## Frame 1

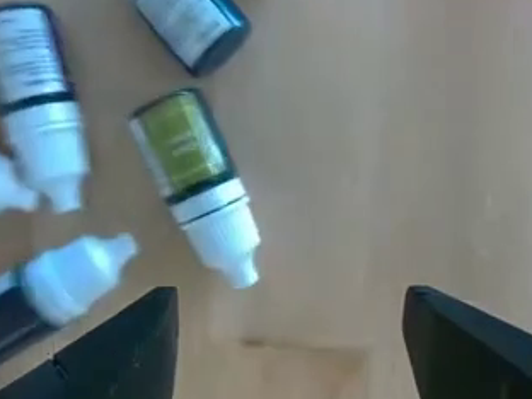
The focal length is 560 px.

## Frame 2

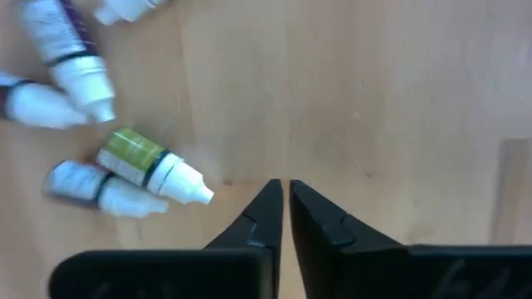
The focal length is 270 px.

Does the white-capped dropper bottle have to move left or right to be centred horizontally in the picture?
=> right
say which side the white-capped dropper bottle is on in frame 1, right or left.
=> left
